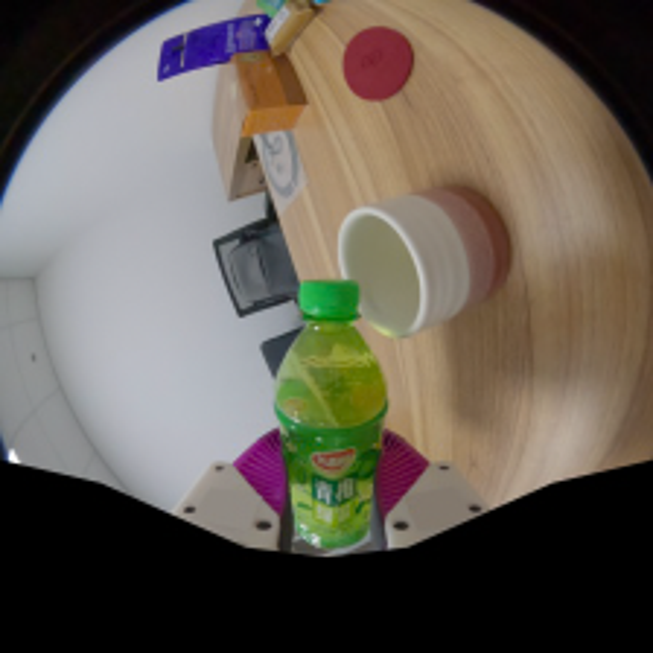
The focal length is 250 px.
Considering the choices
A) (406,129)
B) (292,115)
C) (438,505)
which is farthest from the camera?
(292,115)

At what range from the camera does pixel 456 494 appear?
0.07 m

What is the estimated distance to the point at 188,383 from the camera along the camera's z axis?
1.45 metres

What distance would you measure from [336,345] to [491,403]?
167mm

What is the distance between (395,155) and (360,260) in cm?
10.3

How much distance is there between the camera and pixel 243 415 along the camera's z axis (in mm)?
1618

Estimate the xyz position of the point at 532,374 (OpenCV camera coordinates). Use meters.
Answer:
(0.141, 0.034, 0.130)

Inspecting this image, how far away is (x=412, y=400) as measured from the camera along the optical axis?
0.30 m

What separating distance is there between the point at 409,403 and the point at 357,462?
9.25 inches

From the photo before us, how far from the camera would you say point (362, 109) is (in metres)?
0.16

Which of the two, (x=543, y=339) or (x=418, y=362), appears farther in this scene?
(x=418, y=362)

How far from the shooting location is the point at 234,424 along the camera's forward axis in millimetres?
1605

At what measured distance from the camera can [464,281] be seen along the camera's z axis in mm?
106

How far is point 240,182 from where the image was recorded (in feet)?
2.94

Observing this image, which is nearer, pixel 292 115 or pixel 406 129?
pixel 406 129

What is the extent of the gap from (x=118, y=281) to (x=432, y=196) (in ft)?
5.72

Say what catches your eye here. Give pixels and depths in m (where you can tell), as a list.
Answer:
- green bottle [330,395]: 0.095 m
- wooden table [380,147]: 0.173 m
- round red coaster [377,59]
- orange box [272,94]
- white cup [403,257]: 0.161 m
- purple packet [211,48]

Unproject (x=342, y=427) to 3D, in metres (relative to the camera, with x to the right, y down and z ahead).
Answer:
(0.006, 0.040, 0.094)
